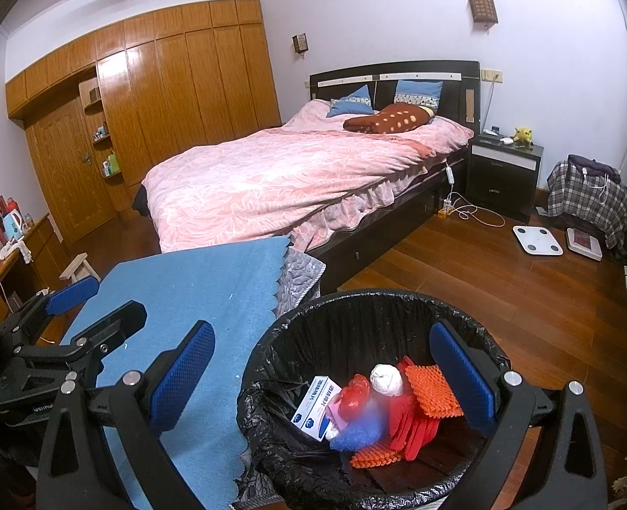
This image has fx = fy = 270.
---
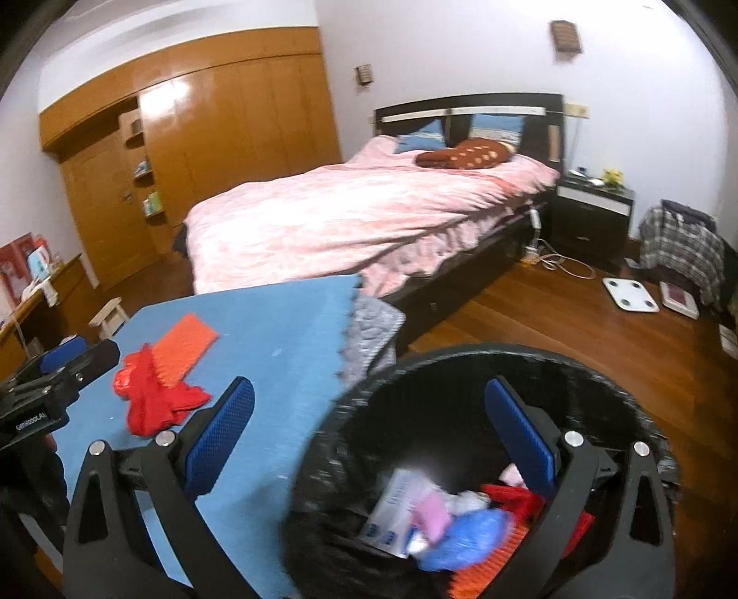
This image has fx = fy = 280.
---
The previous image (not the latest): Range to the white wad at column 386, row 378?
The camera is 37.7cm from the white wad at column 386, row 378.
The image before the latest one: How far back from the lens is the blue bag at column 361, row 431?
Roughly 31.9cm from the viewpoint.
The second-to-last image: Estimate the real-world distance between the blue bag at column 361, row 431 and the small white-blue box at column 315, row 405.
It comes to 8.5cm.
